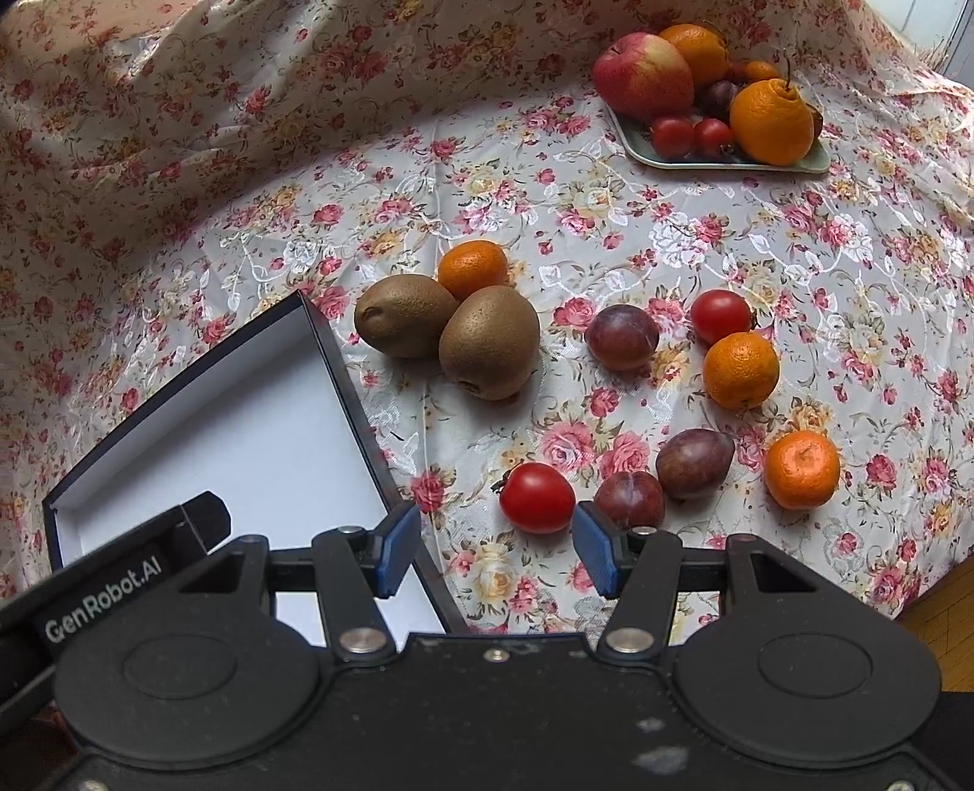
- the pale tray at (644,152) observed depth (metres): 0.282
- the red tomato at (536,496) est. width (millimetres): 38
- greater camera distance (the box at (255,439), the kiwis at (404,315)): box
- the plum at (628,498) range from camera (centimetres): 19.4
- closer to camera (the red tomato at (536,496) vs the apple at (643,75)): red tomato
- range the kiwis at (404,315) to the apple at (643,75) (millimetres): 230
